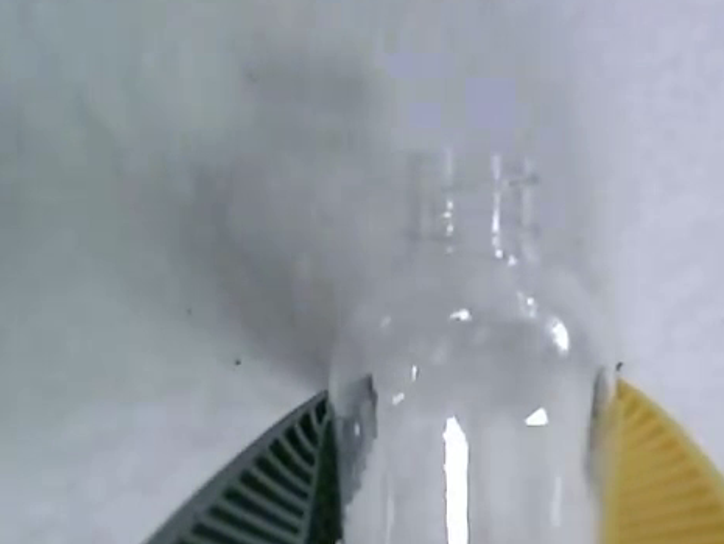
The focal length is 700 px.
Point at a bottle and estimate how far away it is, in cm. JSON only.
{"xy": [469, 376], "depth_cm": 13.5}
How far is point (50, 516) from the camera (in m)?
0.121
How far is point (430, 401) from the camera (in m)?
0.134
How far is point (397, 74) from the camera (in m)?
0.119
